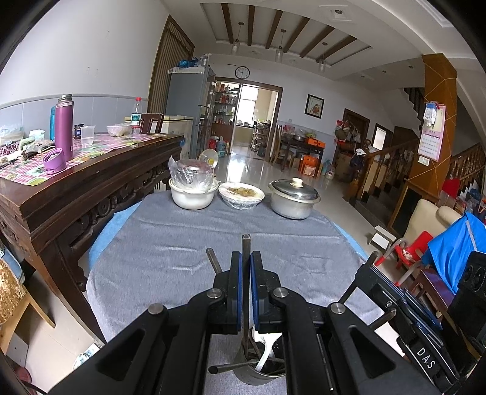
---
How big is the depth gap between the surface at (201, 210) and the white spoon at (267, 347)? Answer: The surface at (201, 210) is 46.3 cm farther back.
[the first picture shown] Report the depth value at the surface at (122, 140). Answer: It's 67.4 cm away.
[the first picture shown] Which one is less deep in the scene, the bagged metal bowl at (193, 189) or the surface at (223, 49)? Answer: I'd say the bagged metal bowl at (193, 189).
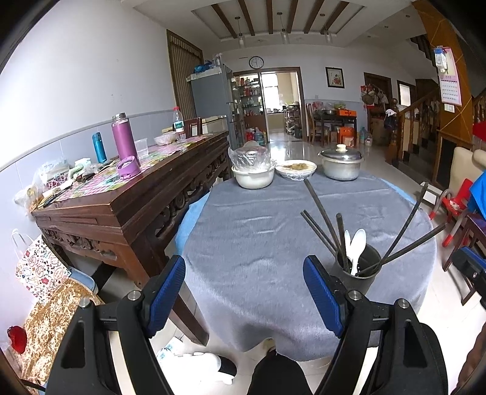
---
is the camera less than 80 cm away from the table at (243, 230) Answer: Yep.
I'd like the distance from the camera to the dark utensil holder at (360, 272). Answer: I'd say 24.8 cm.
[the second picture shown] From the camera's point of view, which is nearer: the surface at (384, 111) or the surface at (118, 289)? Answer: The surface at (118, 289) is closer to the camera.
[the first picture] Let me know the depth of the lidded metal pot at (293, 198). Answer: Somewhere near 66.6 cm.
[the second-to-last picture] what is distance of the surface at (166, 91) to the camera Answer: It's 247.2 cm away.
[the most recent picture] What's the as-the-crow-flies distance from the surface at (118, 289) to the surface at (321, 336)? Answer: I'd say 138.9 cm.
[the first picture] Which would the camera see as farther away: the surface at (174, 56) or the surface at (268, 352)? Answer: The surface at (174, 56) is deeper.
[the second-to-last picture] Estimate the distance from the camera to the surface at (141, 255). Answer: 39.9 cm from the camera.
